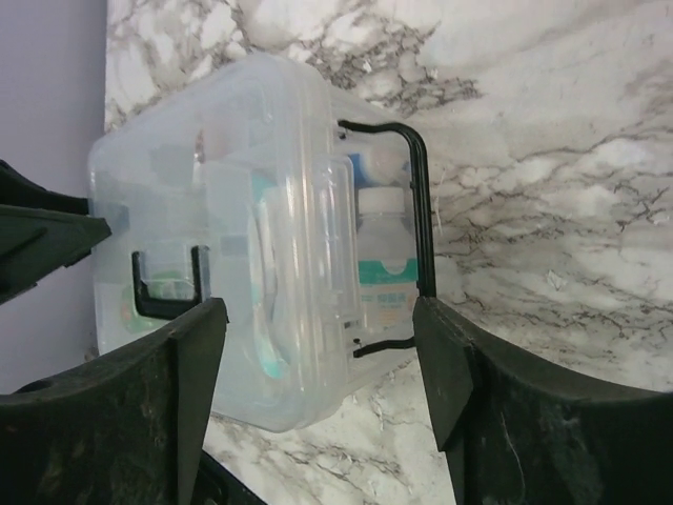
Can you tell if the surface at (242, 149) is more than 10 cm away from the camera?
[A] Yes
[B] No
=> A
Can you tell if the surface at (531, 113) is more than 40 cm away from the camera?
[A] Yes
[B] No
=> B
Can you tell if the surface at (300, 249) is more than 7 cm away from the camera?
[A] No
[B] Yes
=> B
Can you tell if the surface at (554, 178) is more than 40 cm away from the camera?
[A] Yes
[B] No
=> B
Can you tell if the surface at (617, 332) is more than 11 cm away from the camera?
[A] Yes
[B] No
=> A
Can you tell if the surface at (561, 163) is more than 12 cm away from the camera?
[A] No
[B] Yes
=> B
